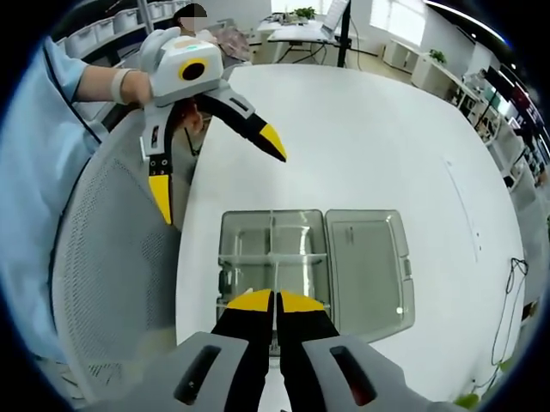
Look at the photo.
In this picture, how far from the camera is the spot at [363, 183]? 10.7 inches
Distance of the spot at [376, 184] from the lens? 10.7 inches
distance camera the spot at [399, 292] 6.8 inches
Estimate the camera's range to the spot at [205, 299]. 8.0 inches
